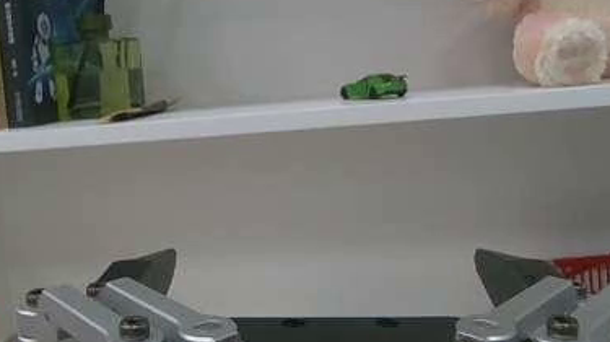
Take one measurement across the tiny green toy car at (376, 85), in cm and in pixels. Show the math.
Real size ≈ 7.2 cm
Edges: (340, 88), (407, 84)
Apparent size = √((407 - 340)² + (88 - 84)²) = 67 px
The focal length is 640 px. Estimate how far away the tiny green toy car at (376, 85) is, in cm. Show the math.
Depth = focal length · real size / apparent size = 640 · 7.2 / 67 = 68.8 cm
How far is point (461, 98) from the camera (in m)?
0.585
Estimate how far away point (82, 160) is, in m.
0.863
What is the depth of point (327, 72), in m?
0.823
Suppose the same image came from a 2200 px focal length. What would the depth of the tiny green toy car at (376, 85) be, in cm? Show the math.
Depth = focal length · real size / apparent size = 2200 · 7.2 / 67 = 236.4 cm
